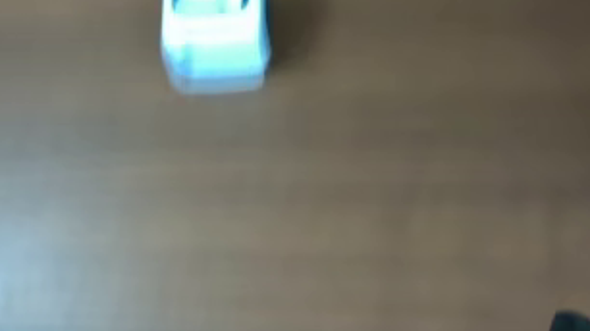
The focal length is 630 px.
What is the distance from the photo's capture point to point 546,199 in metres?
0.474

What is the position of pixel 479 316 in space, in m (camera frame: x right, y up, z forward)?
(0.122, -0.100, 0.441)

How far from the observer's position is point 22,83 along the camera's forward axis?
612 millimetres

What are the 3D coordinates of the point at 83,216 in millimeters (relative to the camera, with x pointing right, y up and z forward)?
(-180, -43, 525)

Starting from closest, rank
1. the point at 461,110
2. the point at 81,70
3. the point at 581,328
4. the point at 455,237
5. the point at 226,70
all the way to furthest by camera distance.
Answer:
the point at 581,328, the point at 455,237, the point at 461,110, the point at 226,70, the point at 81,70

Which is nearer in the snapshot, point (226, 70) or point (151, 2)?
point (226, 70)

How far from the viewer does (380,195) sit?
0.495 metres

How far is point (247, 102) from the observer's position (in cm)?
55.7

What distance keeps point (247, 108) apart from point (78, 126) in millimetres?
164

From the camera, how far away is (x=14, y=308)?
492 mm

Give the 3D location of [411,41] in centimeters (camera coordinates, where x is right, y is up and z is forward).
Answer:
(10.3, 11.2, 56.4)

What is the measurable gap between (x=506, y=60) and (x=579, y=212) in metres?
0.144

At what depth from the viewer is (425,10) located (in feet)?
1.899

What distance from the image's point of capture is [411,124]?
52.2 cm

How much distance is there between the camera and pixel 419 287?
1.498 ft

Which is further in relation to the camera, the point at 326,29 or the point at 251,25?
the point at 326,29

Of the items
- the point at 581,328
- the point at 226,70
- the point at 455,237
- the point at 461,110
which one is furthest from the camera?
the point at 226,70

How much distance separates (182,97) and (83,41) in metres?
0.144

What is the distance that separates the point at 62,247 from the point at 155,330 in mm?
114

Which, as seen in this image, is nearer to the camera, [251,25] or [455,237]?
[455,237]

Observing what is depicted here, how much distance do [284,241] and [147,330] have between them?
121 millimetres

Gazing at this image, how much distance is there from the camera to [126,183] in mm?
534

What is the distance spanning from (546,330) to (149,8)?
46.4 centimetres
